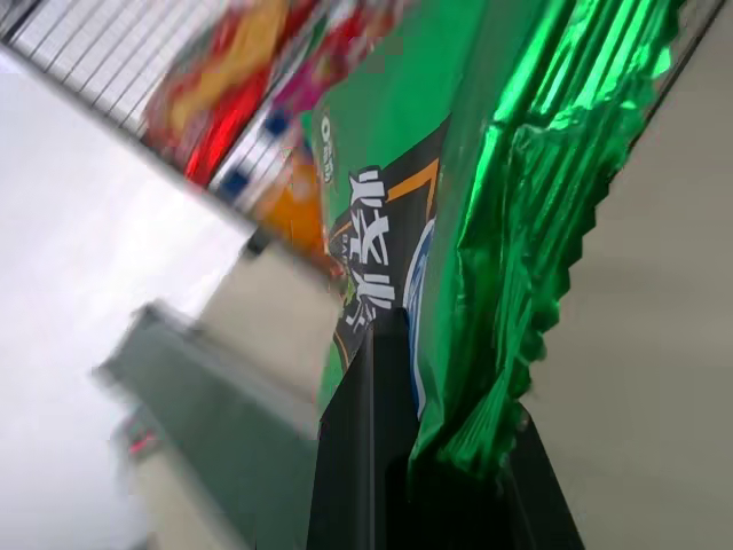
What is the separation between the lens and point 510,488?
0.061m

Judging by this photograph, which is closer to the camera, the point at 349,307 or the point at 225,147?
the point at 349,307

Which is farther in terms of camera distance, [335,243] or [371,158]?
[335,243]

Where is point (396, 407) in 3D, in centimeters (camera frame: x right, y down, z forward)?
(0.5, 1.9, 6.7)

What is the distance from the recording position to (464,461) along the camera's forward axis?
6.2cm

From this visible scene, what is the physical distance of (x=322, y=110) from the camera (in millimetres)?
177

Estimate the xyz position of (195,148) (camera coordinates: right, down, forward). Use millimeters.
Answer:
(-93, -71, 245)

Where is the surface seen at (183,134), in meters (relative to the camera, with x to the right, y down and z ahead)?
(-0.100, -0.080, 0.248)

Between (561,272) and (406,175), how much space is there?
0.162ft

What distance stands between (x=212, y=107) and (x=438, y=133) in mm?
198

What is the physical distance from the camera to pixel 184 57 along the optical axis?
0.302 metres

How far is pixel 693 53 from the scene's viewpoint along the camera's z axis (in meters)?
0.338

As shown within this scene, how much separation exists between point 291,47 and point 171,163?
0.096 meters

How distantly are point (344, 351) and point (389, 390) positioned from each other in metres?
0.078

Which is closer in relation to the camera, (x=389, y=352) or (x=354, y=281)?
(x=389, y=352)

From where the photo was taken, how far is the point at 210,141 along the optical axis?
24.4 cm

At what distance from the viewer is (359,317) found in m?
0.128

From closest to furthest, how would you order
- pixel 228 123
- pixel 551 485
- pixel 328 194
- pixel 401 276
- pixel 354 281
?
pixel 551 485
pixel 401 276
pixel 354 281
pixel 328 194
pixel 228 123

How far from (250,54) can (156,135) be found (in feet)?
0.254

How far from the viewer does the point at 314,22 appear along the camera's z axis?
0.256m

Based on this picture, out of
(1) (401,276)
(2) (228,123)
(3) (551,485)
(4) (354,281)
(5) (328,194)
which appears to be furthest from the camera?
(2) (228,123)

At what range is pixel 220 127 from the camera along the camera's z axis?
24.5 cm
